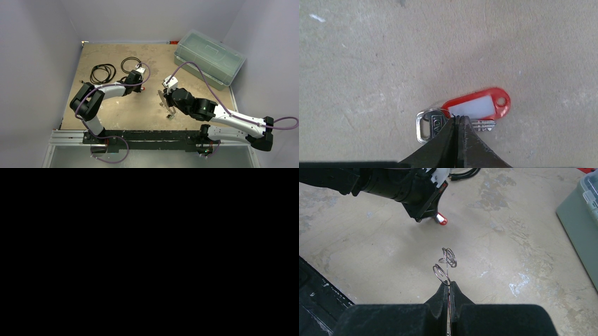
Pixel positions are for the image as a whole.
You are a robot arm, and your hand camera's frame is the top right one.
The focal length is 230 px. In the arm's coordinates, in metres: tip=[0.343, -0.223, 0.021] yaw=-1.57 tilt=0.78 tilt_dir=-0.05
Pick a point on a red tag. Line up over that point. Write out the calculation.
Red tag: at (477, 107)
Spot straight below the gripper: (459, 117)
Offset right in the image ≈ 0.012 m
Offset up in the image ≈ 0.007 m
Image right, in the arm's axes = (cos(yaw), sin(yaw)) = (cos(-1.57), sin(-1.57)) = (0.001, -1.000)
Image up, in the arm's axes = (-sin(yaw), cos(yaw)) = (1.000, 0.001)
Move = offset right × image right + offset up × image up = 0.012 × (0.001, -1.000) + 0.007 × (1.000, 0.001) = (0.007, -0.012) m
Target = tip + move = (0.343, -0.223) + (0.007, -0.012) = (0.350, -0.235) m
Distance to move = √(0.007² + (-0.012)²) = 0.014 m
Already lined up (within 0.02 m)? 0.014 < 0.02, so yes
